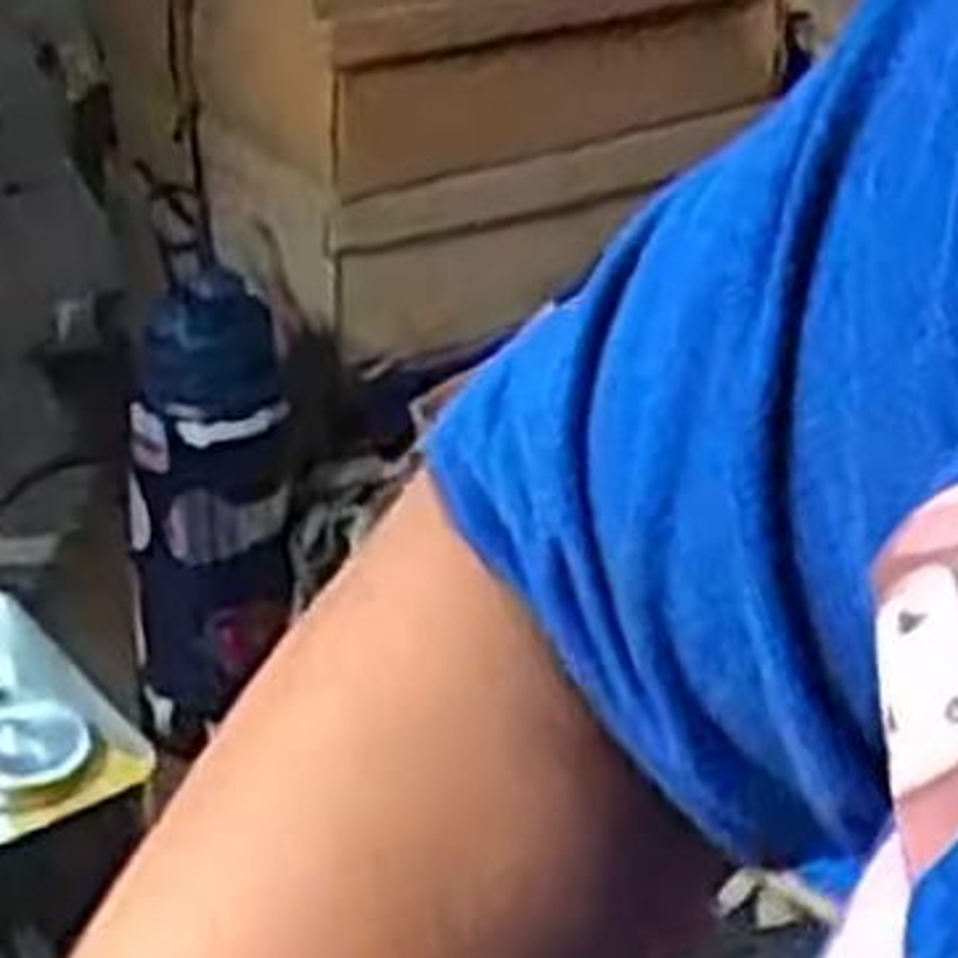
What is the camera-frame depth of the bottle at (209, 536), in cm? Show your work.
Opposite edges: (194, 263), (194, 751)
True size across the line of sight ≈ 27.3 cm
Apparent size = 751 - 263 = 488 px
Focal length ≈ 2040 px
Distance = focal length · true size / apparent size = 2040 · 27.3 / 488 = 114.1 cm
